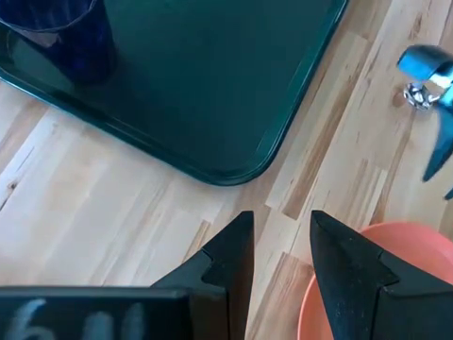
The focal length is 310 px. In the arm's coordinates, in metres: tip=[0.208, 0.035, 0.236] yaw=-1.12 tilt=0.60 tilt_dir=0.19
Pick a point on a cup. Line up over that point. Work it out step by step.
Cup: pixel (51, 29)
Going straight down, the gripper lands at: (229, 238)
Gap right in the image ≈ -0.156 m
Gap up in the image ≈ 0.159 m
Image right, in the arm's axes = (cos(yaw), sin(yaw)) = (cos(-1.12), sin(-1.12)) = (0.436, -0.900)
Image up, in the arm's axes = (-sin(yaw), cos(yaw)) = (0.900, 0.436)
Move = gap right × image right + gap up × image up = -0.156 × (0.436, -0.900) + 0.159 × (0.900, 0.436) = (0.075, 0.210) m
Target = tip + move = (0.208, 0.035) + (0.075, 0.210) = (0.283, 0.245) m
Distance to move = √(0.075² + 0.210²) = 0.223 m
Lined up to begin with (within 0.02 m)? 0.223 ≥ 0.02, so no
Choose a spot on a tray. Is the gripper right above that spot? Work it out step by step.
Tray: pixel (197, 98)
Going straight down, the gripper lands at: (229, 238)
Gap right in the image ≈ -0.044 m
Gap up in the image ≈ 0.167 m
Image right, in the arm's axes = (cos(yaw), sin(yaw)) = (cos(-1.12), sin(-1.12)) = (0.436, -0.900)
Image up, in the arm's axes = (-sin(yaw), cos(yaw)) = (0.900, 0.436)
Move = gap right × image right + gap up × image up = -0.044 × (0.436, -0.900) + 0.167 × (0.900, 0.436) = (0.131, 0.112) m
Target = tip + move = (0.208, 0.035) + (0.131, 0.112) = (0.339, 0.147) m
Distance to move = √(0.131² + 0.112²) = 0.172 m
Lined up (within 0.02 m)? 0.172 ≥ 0.02, so no
